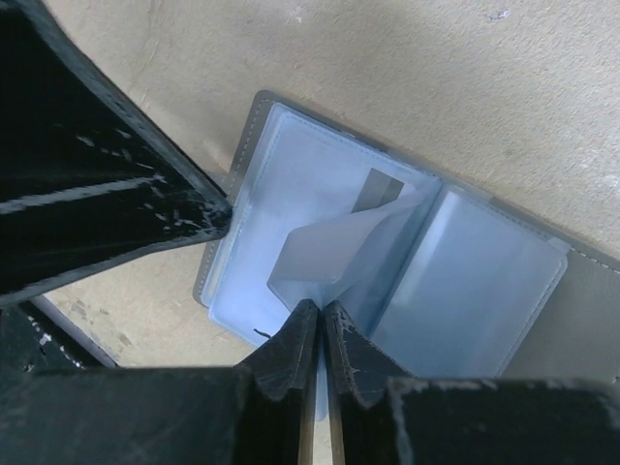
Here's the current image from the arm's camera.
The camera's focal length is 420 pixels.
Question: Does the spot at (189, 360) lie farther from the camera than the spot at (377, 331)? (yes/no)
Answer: Yes

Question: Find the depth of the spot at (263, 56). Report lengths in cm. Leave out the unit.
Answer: 17

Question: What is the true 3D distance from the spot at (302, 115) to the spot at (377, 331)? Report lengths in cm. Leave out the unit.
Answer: 9

